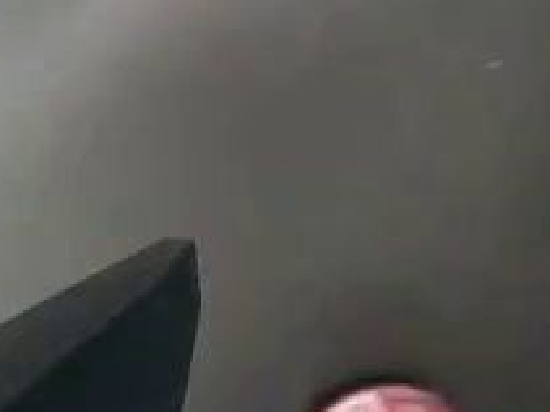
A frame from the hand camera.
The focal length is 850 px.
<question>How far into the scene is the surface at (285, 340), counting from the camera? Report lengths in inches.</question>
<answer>Approx. 12.6in</answer>
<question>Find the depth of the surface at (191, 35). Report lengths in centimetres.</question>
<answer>Approx. 29.1cm</answer>
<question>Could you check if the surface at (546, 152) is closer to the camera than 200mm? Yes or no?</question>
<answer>No</answer>
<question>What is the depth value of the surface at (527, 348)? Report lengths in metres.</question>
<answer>Approx. 0.331m</answer>
